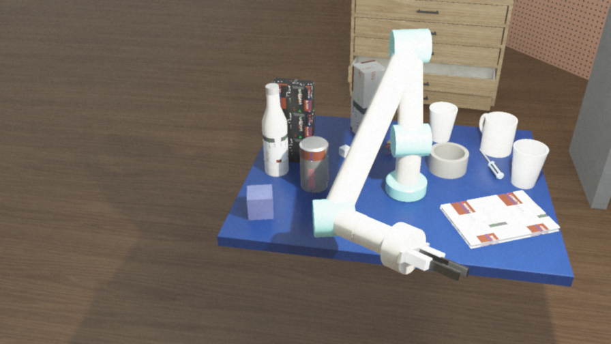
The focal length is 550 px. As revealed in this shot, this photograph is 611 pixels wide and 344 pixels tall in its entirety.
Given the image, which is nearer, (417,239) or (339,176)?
(417,239)

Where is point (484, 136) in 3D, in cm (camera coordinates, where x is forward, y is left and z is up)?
(143.1, -46.4, 9.1)

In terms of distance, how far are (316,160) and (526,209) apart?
480 mm

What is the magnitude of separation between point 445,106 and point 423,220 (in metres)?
0.415

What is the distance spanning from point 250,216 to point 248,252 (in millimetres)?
923

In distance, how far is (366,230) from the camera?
100.1cm

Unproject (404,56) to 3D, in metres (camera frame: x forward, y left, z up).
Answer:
(1.163, -0.207, 0.243)

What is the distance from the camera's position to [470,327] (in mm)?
1795

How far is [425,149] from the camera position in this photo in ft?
3.967

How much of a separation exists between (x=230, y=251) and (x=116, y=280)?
42.2cm

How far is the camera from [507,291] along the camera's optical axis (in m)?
1.927

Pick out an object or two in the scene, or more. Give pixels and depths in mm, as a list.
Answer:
- screwdriver (494,168): 1355 mm
- bottle (275,134): 1310 mm
- book (498,219): 1202 mm

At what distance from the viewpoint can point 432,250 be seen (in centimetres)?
96.5

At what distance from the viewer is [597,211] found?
90.04 inches

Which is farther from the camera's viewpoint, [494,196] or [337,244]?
[494,196]

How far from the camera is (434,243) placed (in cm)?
115.5

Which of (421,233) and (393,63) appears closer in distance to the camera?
(421,233)

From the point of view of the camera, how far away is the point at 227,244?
3.931ft
